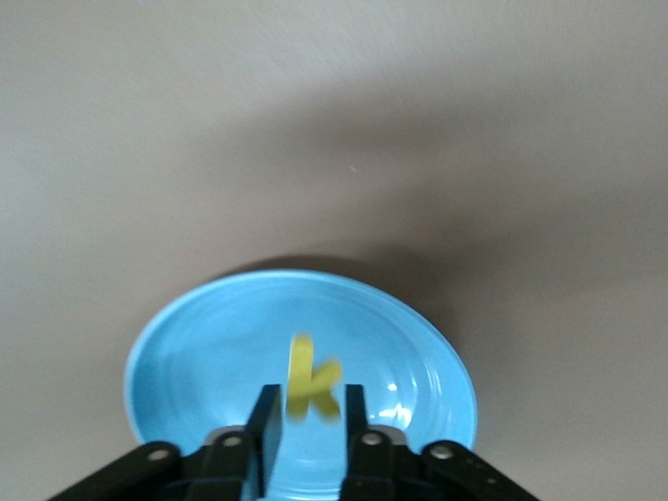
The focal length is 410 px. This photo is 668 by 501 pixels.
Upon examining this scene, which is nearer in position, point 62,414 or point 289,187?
point 289,187

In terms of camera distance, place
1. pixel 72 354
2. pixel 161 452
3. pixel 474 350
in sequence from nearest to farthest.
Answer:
pixel 161 452
pixel 474 350
pixel 72 354

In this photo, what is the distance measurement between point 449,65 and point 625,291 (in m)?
0.147

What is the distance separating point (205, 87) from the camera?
181mm

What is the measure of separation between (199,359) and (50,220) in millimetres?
109

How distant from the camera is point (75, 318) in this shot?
9.40 inches

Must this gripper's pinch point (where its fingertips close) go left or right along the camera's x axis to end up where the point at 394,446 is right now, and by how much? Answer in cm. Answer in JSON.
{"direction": "right", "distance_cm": 2.7}

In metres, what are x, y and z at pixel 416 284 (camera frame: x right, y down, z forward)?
(0.042, 0.015, 0.213)

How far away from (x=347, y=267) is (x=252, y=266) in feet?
0.166

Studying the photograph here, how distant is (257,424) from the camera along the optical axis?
0.129 metres

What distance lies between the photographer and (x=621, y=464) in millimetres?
256

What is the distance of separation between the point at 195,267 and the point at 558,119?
19.1 cm

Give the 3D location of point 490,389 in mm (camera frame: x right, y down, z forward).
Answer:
(91, 80, 239)

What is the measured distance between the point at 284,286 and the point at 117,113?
0.374 ft

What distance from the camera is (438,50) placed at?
16.9 centimetres

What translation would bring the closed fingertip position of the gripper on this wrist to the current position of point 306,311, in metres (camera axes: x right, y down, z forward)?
(-0.006, -0.032, 0.051)

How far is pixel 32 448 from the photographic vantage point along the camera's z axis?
0.942 feet

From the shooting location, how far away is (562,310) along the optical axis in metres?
0.215

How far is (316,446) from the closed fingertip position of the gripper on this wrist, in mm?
110

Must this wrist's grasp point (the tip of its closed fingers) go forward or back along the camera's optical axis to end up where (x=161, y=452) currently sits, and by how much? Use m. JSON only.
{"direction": "back", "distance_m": 0.056}

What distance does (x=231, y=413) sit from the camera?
0.250m

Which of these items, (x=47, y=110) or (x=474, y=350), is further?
(x=474, y=350)

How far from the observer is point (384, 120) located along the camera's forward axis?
182mm

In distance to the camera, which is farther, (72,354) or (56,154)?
(72,354)

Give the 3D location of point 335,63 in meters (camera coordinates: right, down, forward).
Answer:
(-0.001, -0.083, 0.174)

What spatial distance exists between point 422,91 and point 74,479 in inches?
13.95

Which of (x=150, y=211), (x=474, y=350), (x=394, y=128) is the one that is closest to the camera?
(x=394, y=128)
